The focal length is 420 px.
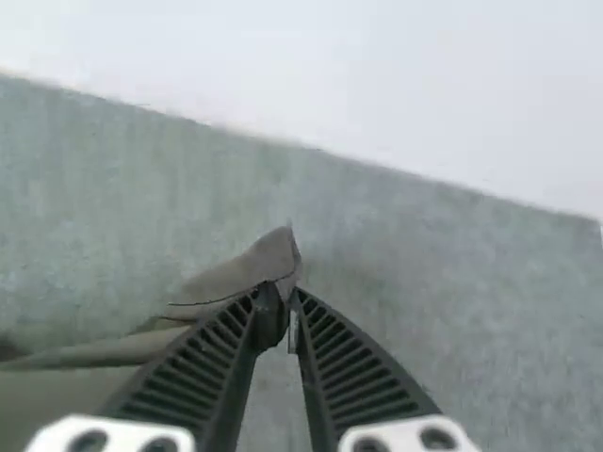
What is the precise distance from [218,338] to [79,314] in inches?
11.38

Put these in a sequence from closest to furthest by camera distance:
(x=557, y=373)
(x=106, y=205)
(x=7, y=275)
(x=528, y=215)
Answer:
(x=7, y=275) < (x=106, y=205) < (x=557, y=373) < (x=528, y=215)

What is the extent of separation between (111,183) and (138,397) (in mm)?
359

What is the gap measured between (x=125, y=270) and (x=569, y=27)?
0.429m

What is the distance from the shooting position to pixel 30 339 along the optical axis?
0.323 meters

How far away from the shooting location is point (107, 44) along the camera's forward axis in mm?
408

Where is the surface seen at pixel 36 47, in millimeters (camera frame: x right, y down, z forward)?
(-268, -175, 414)

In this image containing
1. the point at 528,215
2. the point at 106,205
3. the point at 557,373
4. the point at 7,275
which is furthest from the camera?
the point at 528,215

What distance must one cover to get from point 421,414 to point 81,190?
0.390 metres

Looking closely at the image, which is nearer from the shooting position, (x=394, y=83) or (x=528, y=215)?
(x=394, y=83)

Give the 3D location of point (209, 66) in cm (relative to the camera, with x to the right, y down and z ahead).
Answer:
(-10.0, -15.8, 42.2)

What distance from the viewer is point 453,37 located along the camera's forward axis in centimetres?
37.6

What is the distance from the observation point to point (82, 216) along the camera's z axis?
37.8cm

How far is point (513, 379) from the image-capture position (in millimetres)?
425

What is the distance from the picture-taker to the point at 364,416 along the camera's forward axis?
0.083 meters

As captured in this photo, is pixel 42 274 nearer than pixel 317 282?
Yes

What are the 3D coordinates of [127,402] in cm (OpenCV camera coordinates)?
(-3.5, 3.3, 8.0)

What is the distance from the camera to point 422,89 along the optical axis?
1.390 ft

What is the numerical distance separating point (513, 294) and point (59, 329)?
0.442 metres

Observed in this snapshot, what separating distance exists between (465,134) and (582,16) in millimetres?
148

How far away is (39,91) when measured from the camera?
0.424m

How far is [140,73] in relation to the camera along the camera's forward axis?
0.429m

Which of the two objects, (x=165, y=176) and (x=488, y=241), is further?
(x=488, y=241)
